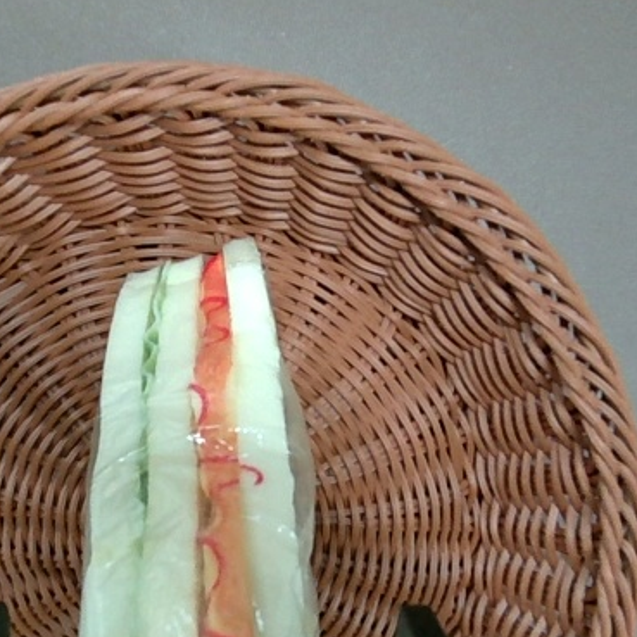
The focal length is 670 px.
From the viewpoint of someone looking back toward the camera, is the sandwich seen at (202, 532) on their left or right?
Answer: right
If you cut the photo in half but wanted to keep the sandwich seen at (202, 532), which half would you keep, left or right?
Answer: left
